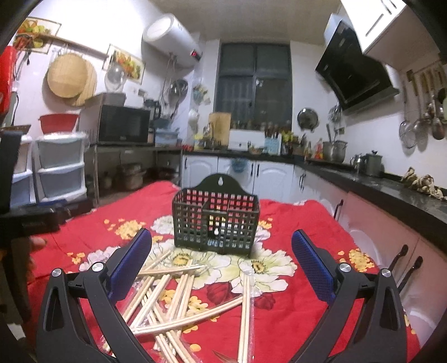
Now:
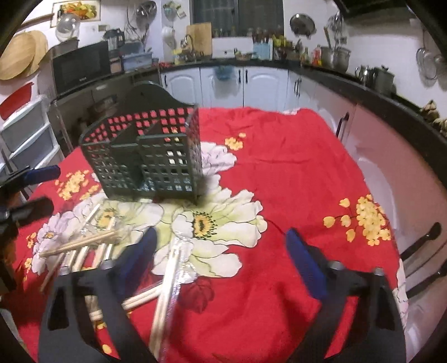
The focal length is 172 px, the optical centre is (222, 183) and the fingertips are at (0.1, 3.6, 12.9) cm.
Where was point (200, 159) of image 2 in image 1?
[255, 230]
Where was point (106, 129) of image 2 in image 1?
[184, 197]
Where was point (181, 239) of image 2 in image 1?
[248, 274]
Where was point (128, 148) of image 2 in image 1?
[216, 213]
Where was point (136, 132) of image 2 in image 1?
[209, 205]
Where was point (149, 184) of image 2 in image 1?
[219, 241]
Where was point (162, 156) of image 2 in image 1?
[238, 223]
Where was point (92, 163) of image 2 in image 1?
[175, 217]
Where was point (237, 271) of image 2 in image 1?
[285, 287]
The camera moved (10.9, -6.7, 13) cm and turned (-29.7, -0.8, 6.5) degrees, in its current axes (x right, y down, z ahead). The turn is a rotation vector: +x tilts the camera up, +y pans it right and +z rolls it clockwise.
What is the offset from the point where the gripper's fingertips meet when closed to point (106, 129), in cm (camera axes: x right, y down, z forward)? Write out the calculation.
Same point in image 1: (184, 197)
Lens distortion: too large to triangulate
Depth ≈ 23.8 cm
Right of the camera ≈ -20.0 cm
Down from the camera ≈ -9.2 cm
Offset = (right, down, depth) − fingertips = (-20.0, -9.2, 23.8) − (0.1, 3.6, 12.9) = (-20.1, -12.8, 10.9) cm
Between the fingers? no
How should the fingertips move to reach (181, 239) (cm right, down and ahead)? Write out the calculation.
Same point in image 1: (248, 274)
Lens distortion: too large to triangulate
Depth ≈ 19.4 cm
Right of the camera ≈ -4.8 cm
Down from the camera ≈ 6.7 cm
Offset = (right, down, depth) − fingertips = (-4.8, 6.7, 19.4) − (0.1, 3.6, 12.9) = (-4.9, 3.1, 6.5) cm
Between the fingers? no
